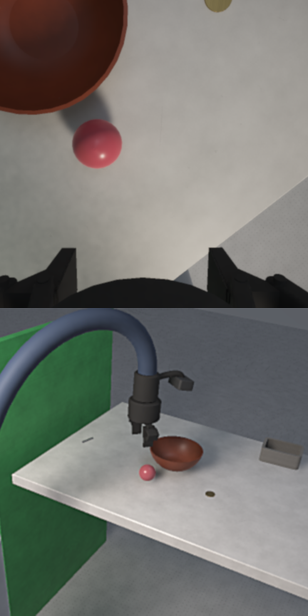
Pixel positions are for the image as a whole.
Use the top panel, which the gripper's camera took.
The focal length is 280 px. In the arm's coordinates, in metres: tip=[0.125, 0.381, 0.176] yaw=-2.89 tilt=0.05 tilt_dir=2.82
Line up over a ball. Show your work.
Ball: at (97, 143)
Spot straight below the gripper: (136, 175)
Offset right in the image ≈ -0.032 m
Offset up in the image ≈ 0.041 m
Image right, in the arm's axes = (cos(yaw), sin(yaw)) = (cos(-2.89), sin(-2.89)) = (-0.969, -0.249)
Image up, in the arm's axes = (-sin(yaw), cos(yaw)) = (0.249, -0.969)
Move = offset right × image right + offset up × image up = -0.032 × (-0.969, -0.249) + 0.041 × (0.249, -0.969) = (0.041, -0.032) m
Target = tip + move = (0.125, 0.381) + (0.041, -0.032) = (0.166, 0.349) m
Distance to move = √(0.041² + (-0.032)²) = 0.052 m
Lined up already (within 0.02 m)? 0.052 ≥ 0.02, so no
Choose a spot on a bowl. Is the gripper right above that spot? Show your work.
Bowl: at (22, 31)
Spot straight below the gripper: (136, 175)
Offset right in the image ≈ -0.097 m
Offset up in the image ≈ 0.131 m
Image right, in the arm's axes = (cos(yaw), sin(yaw)) = (cos(-2.89), sin(-2.89)) = (-0.969, -0.249)
Image up, in the arm's axes = (-sin(yaw), cos(yaw)) = (0.249, -0.969)
Move = offset right × image right + offset up × image up = -0.097 × (-0.969, -0.249) + 0.131 × (0.249, -0.969) = (0.127, -0.103) m
Target = tip + move = (0.125, 0.381) + (0.127, -0.103) = (0.252, 0.278) m
Distance to move = √(0.127² + (-0.103)²) = 0.164 m
Lined up (within 0.02 m)? 0.164 ≥ 0.02, so no
